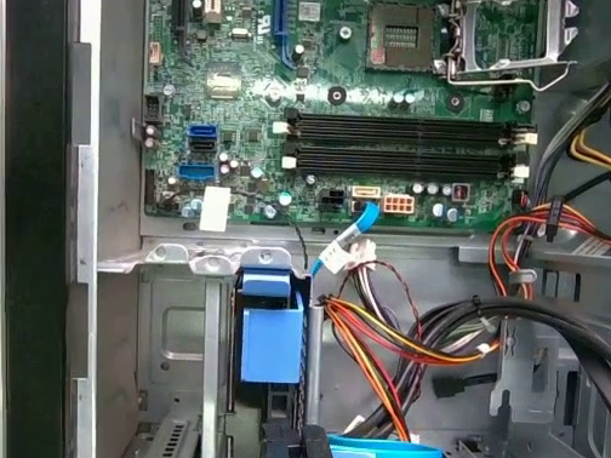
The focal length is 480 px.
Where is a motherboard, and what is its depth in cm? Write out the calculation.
Location: (302, 96)
Endpoints: (146, 85), (531, 98)
Span in the image = sqrt((531 - 146)^2 + (98 - 85)^2) = 385 px
True span ≈ 24.2 cm
Distance from the camera = focal length * true span / span in the image = 480 * 24.2 / 385 = 30.2 cm
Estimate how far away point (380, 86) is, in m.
0.300
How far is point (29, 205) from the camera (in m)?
0.148
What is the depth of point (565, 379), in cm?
31.8
